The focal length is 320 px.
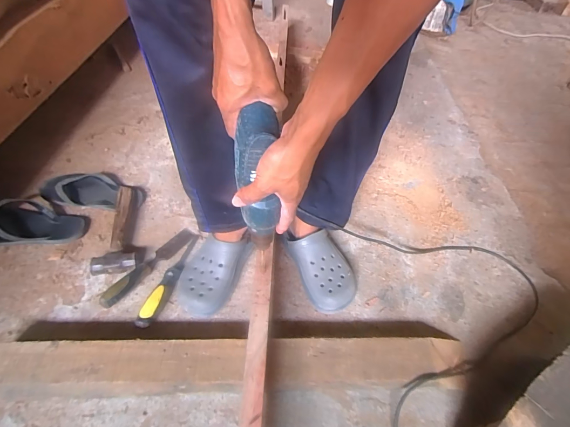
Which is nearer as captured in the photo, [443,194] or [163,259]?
[163,259]

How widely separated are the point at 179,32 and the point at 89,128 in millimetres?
839

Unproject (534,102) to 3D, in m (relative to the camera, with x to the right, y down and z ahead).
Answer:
(1.162, -0.515, 1.430)

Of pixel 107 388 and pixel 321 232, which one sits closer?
pixel 107 388

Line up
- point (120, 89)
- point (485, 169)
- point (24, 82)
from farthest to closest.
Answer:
1. point (120, 89)
2. point (485, 169)
3. point (24, 82)

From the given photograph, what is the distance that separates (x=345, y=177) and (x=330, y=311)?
28.2cm

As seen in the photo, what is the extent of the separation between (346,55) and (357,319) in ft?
1.801

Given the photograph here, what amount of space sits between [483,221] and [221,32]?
2.808 feet

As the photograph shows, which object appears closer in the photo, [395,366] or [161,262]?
[395,366]

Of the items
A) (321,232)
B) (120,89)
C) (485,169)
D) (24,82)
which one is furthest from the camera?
(120,89)

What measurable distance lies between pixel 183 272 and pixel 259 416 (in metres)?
0.350

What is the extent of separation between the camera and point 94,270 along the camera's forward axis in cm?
68.6

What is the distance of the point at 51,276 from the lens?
722 mm

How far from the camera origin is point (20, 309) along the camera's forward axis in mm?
672

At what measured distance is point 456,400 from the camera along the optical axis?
58.4cm

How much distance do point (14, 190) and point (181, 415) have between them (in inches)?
33.56

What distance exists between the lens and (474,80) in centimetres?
150.3

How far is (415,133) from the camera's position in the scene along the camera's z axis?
1137 millimetres

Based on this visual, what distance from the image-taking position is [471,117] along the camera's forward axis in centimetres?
129.6

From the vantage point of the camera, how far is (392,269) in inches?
30.02

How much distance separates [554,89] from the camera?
1512 millimetres

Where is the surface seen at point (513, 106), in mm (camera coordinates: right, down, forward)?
(1037, -485, 1397)

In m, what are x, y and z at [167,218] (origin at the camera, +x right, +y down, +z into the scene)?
(-0.301, 0.012, 0.837)
